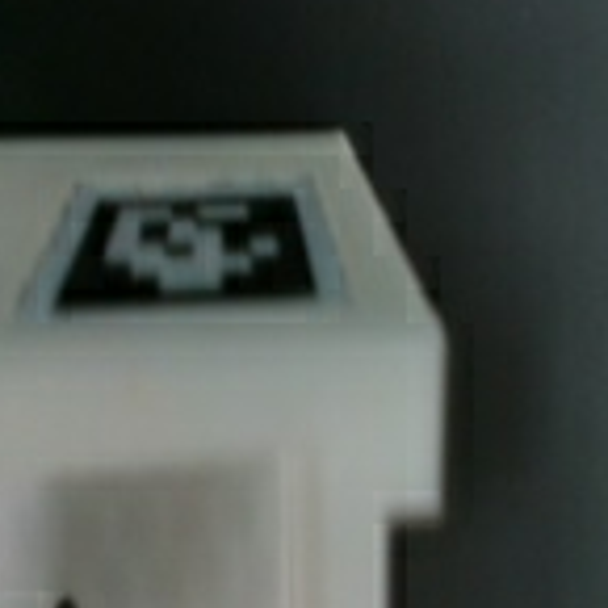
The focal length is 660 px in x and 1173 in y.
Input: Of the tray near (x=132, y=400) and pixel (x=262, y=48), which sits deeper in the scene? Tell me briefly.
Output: Pixel (x=262, y=48) lies farther out.
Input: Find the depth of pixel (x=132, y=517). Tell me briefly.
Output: Maybe 91 mm.
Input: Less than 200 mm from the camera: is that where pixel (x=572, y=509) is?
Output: yes
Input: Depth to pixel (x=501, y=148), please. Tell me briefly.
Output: I'd say 90 mm.
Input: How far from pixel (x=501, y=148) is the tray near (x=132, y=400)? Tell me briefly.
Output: Straight line: 62 mm.
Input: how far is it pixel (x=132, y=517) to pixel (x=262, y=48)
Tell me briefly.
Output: Somewhere around 40 mm.
